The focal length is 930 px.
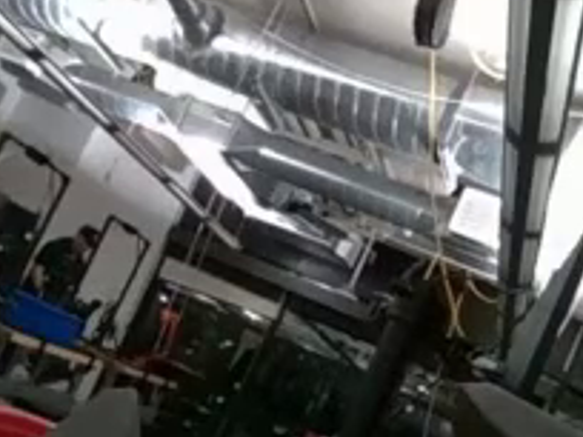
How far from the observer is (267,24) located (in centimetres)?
538.4

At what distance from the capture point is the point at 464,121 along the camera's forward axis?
4936 mm

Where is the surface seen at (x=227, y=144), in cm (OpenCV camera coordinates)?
(-43.3, -48.2, 606.8)

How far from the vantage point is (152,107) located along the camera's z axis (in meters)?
6.068

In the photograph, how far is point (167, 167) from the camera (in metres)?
6.126

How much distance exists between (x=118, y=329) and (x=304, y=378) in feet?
3.948

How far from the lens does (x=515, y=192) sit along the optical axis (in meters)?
3.868

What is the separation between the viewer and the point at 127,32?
5.538m

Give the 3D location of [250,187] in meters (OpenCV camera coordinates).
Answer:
(-0.289, -0.205, 6.157)

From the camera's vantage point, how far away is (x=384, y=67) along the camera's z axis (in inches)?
202.62

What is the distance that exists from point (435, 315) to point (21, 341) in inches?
165.01

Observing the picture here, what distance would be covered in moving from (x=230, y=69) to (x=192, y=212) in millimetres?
1173

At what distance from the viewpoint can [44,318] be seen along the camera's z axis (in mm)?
5245

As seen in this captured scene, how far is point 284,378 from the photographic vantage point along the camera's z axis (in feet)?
19.042

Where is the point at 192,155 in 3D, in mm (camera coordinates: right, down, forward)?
(-656, -407, 6042)

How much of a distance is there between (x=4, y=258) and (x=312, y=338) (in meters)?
1.990

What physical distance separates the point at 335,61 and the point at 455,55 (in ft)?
2.278
